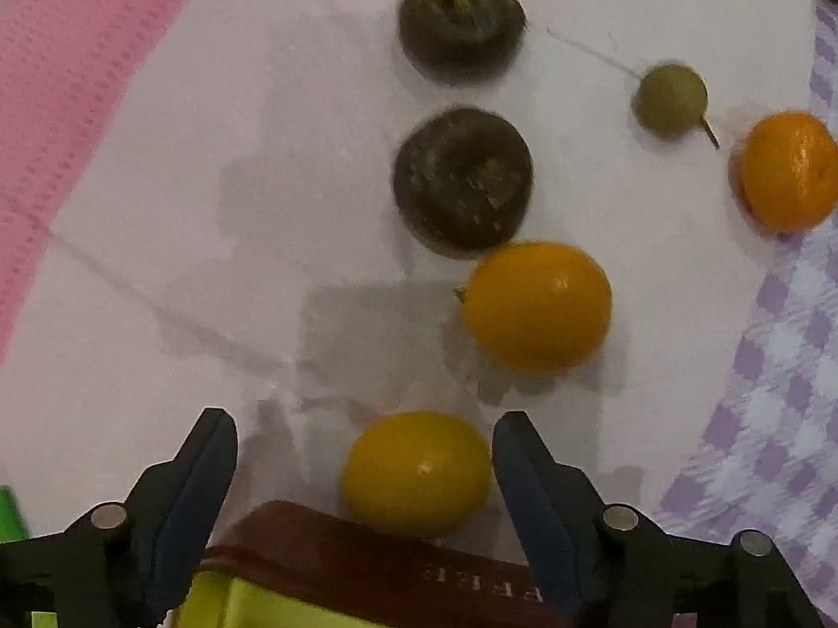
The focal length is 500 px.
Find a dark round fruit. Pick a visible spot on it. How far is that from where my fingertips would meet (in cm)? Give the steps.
Where the fingertips would meet: pixel (361, 417), depth ≈ 13.1 cm
Dark round fruit: pixel (462, 176), depth ≈ 12.9 cm
Forward = object depth − fingertip depth = 12.9 − 13.1 = -0.2 cm
Right of the fingertips ≈ 2.7 cm
Down from the fingertips ≈ -6.5 cm
Distance = √(forward² + right² + down²) = √((-0.2)² + 2.7² + (-6.5)²) = 7.0 cm
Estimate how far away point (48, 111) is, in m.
0.191
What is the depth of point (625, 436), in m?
0.138
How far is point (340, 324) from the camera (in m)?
0.158
